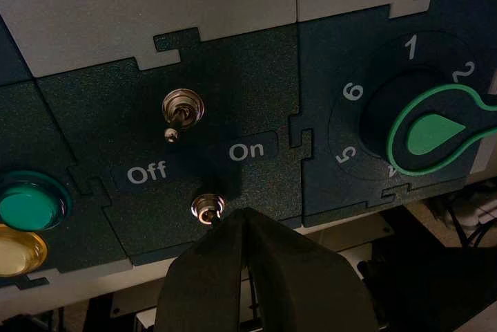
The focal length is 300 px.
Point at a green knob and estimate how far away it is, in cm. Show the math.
Pixel: (439, 135)
Opposite edges: (387, 155), (494, 96)
Apparent size = √((494 − 387)² + (155 − 96)²) = 122 px
True size ≈ 5.4 cm
Depth = focal length × true size ÷ apparent size = 300 × 5.4 ÷ 122 = 13.3 cm
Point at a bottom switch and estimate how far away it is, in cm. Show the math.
Pixel: (206, 208)
Opposite edges: (190, 209), (224, 209)
Apparent size = 224 − 190 = 34 px
True size ≈ 1.7 cm
Depth = focal length × true size ÷ apparent size = 300 × 1.7 ÷ 34 = 15.0 cm
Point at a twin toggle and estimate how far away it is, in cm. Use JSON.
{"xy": [182, 111], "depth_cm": 11.9}
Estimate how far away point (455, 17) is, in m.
0.120
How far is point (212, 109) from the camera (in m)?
0.125
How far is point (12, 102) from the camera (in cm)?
11.1
